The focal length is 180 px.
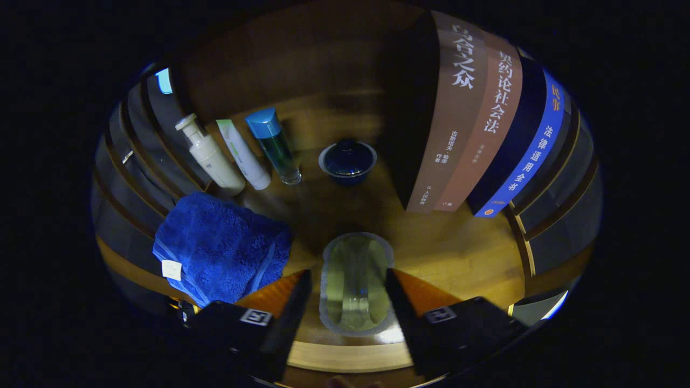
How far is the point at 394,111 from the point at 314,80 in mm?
132

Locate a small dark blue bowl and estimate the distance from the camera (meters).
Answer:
(347,161), 0.215 meters

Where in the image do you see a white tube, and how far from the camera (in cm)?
[243,155], 20.2 cm

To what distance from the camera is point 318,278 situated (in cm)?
17.6

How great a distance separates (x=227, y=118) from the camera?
0.219 m

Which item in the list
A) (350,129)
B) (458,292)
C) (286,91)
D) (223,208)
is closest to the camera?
(458,292)

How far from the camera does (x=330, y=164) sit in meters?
0.216

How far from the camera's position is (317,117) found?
24.3 centimetres

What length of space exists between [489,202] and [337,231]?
0.194 metres

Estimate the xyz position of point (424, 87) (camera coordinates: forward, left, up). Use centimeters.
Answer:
(10.0, -5.8, 10.1)

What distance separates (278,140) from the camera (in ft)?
0.627

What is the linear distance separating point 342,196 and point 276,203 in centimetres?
9.8

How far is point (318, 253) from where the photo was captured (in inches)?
7.69

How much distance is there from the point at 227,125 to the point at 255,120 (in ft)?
0.159

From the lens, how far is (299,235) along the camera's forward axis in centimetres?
21.2

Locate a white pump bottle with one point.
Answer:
[211,156]

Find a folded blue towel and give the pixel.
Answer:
(221, 248)

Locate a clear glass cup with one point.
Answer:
(356,280)

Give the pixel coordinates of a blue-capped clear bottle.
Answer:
(275, 144)

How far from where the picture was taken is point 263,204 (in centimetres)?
24.5

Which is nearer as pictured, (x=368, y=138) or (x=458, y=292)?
(x=458, y=292)

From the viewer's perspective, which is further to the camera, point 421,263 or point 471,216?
point 471,216

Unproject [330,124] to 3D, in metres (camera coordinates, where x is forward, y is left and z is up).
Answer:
(0.257, 0.030, 0.141)
